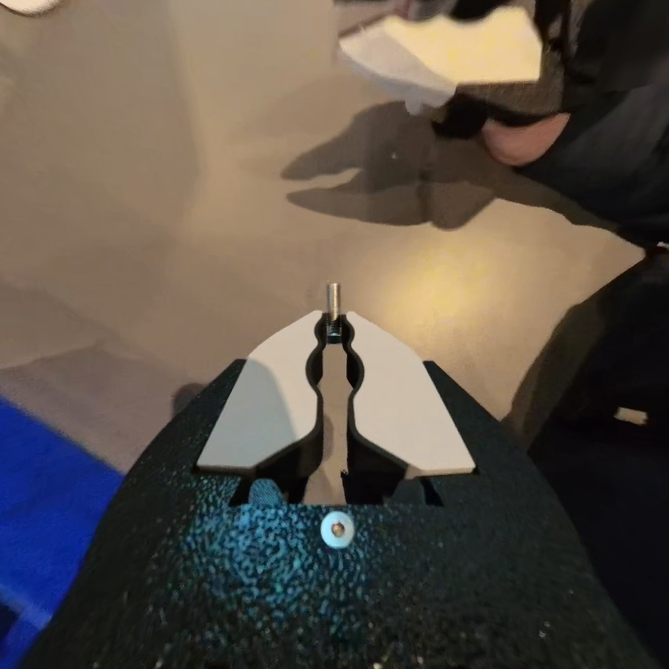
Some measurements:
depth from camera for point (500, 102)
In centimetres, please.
12.8 centimetres.
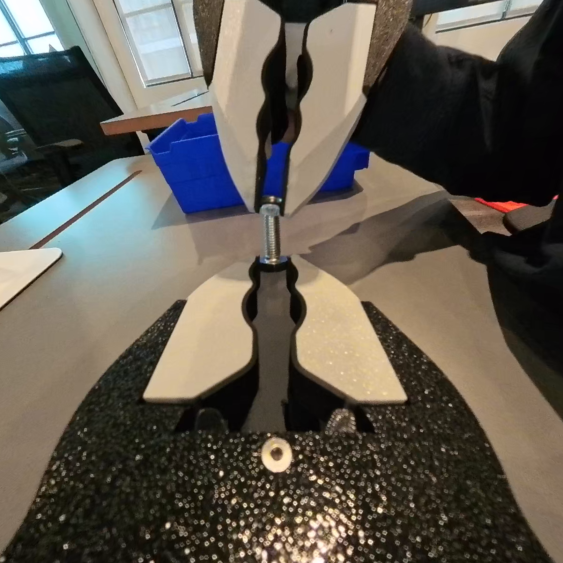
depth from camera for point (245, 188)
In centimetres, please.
10.7 centimetres.
